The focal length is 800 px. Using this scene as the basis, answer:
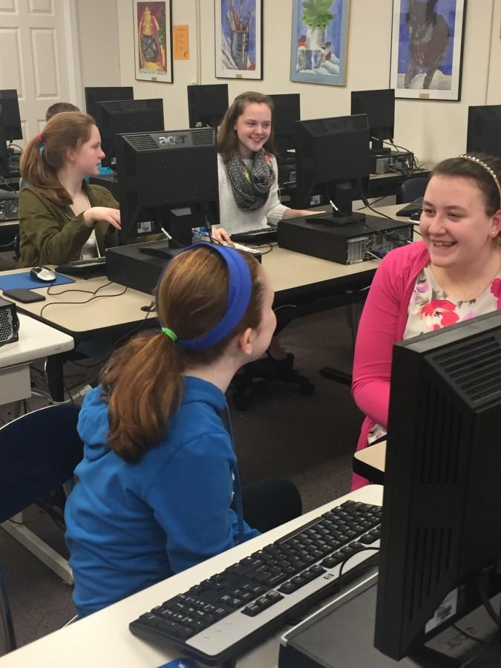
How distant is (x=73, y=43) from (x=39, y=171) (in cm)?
479

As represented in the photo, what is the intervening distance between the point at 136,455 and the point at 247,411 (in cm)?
233

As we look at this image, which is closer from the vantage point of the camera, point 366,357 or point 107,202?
point 366,357

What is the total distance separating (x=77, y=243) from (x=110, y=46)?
530cm

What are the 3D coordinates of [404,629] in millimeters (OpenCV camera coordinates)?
(148, 284, 768)

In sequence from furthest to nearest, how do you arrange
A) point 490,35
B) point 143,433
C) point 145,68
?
point 145,68 > point 490,35 > point 143,433

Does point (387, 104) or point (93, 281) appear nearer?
point (93, 281)

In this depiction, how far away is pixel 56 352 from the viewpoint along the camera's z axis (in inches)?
85.2

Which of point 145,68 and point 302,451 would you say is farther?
point 145,68

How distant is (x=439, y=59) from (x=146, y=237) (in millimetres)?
2953

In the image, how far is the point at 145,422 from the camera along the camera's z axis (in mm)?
1193

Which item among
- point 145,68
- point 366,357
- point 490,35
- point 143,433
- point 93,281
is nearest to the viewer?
point 143,433

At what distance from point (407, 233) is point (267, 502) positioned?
66.3 inches

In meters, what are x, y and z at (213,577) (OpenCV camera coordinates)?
(-0.05, 0.35, 1.15)

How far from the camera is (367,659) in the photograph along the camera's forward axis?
88 centimetres

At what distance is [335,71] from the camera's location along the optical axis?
577 centimetres

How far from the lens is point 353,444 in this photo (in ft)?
10.6

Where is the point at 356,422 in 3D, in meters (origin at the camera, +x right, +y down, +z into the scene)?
(0.45, 0.38, 3.42)

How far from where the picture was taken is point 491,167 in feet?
6.29

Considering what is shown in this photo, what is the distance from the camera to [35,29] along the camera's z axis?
22.9 ft

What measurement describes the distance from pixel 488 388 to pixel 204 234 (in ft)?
8.05

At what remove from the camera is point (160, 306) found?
1.30 metres

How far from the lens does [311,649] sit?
0.89 m
